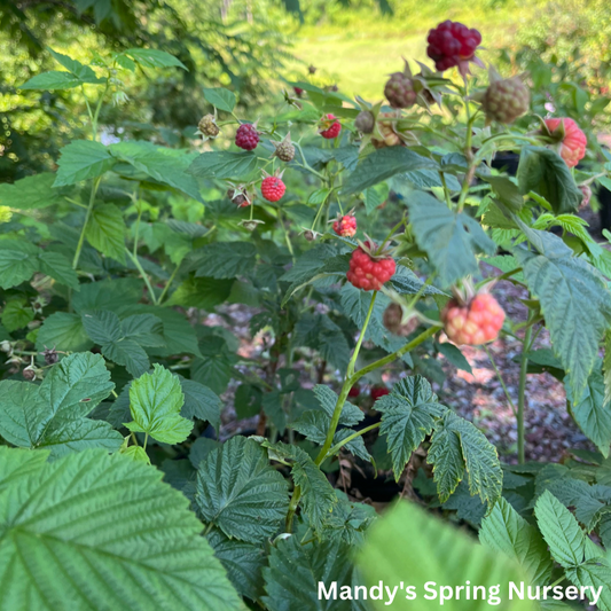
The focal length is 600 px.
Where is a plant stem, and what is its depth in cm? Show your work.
Location: (523, 394)
Endpoints: (519, 463), (529, 327)
Apparent size = √((529 − 519)² + (463 − 327)²) = 136 px
Actual size ≈ 9.4 cm
Depth = focal length × actual size / apparent size = 600 × 9.4 / 136 = 41.5 cm
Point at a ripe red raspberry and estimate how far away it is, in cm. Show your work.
Location: (474, 320)
Endpoints: (445, 326), (503, 314)
Apparent size = √((503 − 445)² + (326 − 314)²) = 59 px
Actual size ≈ 1.9 cm
Depth = focal length × actual size / apparent size = 600 × 1.9 / 59 = 19.3 cm
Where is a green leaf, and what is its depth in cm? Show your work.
Location: (241, 491)
Endpoints: (219, 447), (265, 539)
Apparent size = √((265 − 219)² + (539 − 447)²) = 103 px
Actual size ≈ 4.4 cm
Depth = focal length × actual size / apparent size = 600 × 4.4 / 103 = 25.6 cm
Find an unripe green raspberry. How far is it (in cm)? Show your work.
Location: (506, 100)
Endpoints: (484, 111), (527, 87)
Apparent size = √((527 − 484)² + (111 − 87)²) = 49 px
Actual size ≈ 1.6 cm
Depth = focal length × actual size / apparent size = 600 × 1.6 / 49 = 19.6 cm
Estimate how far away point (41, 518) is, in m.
0.175
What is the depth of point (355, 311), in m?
0.314
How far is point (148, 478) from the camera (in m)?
0.186
